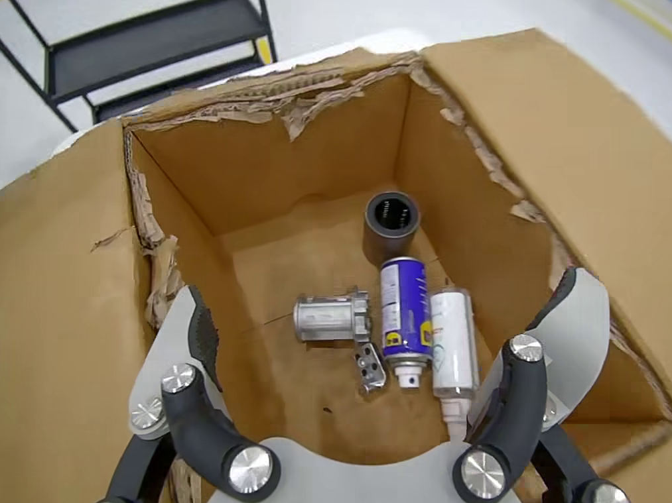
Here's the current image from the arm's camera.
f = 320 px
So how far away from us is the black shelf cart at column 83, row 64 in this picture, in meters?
1.018
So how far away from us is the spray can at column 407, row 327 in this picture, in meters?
0.273
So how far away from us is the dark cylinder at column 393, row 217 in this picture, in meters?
0.320
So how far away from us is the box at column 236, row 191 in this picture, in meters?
0.302
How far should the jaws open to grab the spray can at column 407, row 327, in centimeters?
4.2
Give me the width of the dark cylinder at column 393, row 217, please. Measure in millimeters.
46
